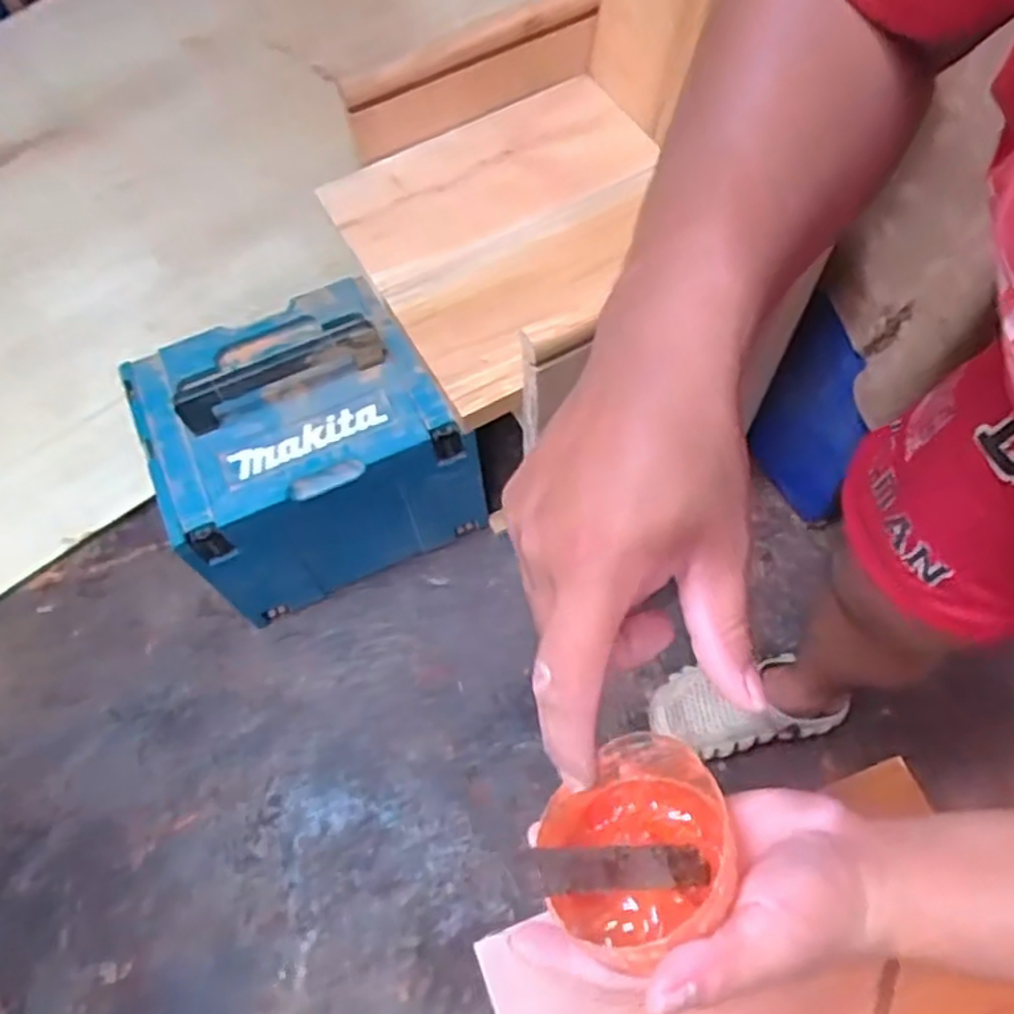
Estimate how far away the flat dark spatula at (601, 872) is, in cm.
32.4
